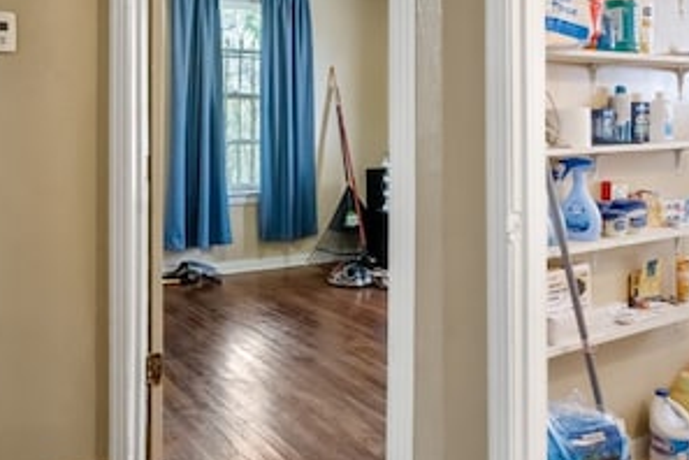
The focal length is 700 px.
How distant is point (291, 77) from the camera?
5.69 metres

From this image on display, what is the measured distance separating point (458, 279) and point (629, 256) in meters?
0.92

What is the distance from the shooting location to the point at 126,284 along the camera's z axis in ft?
6.86

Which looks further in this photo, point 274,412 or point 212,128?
point 212,128

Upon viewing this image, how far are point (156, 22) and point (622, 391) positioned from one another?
199cm

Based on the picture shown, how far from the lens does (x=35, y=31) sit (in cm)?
192

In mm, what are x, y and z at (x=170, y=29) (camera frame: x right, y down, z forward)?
(-1336, -1537, 5101)

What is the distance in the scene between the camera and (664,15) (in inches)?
100

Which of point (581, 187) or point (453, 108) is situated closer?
point (453, 108)

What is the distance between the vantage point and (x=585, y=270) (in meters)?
2.29

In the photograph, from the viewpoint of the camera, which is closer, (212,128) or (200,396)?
(200,396)

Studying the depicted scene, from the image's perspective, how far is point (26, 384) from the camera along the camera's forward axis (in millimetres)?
2053

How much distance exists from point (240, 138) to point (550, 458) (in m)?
4.24

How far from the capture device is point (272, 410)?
2929 mm

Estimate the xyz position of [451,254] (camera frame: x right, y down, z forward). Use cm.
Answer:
(28, 6, 188)

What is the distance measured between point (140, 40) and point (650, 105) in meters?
1.71

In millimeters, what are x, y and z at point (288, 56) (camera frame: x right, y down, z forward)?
(-473, -1448, 5654)

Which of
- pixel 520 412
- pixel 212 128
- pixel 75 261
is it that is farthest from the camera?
pixel 212 128

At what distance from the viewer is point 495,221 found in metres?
1.73

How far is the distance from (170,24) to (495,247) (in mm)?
4099

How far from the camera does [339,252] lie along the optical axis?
6203 millimetres

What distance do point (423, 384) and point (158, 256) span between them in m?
0.91

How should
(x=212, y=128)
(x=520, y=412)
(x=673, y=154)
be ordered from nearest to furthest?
(x=520, y=412), (x=673, y=154), (x=212, y=128)
